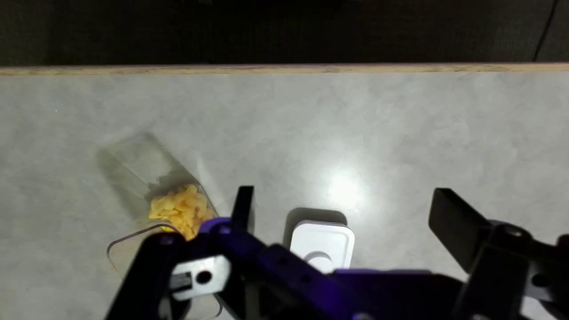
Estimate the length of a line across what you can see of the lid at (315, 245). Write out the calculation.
Physical span ~ 10.6 cm
Edges: (291, 243), (352, 250)
Span in pixels = sqrt((352 - 291)**2 + (250 - 243)**2) = 61 px
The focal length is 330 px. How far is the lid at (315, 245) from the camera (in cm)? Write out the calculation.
Depth = focal length * physical span / span in pixels = 330 * 10.6 / 61 = 57.3 cm
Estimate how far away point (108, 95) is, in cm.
49.2
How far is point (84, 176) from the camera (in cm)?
53.4
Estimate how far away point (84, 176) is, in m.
0.53
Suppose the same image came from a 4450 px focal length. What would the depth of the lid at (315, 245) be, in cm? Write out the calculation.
Depth = focal length * physical span / span in pixels = 4450 * 10.6 / 61 = 773.3 cm
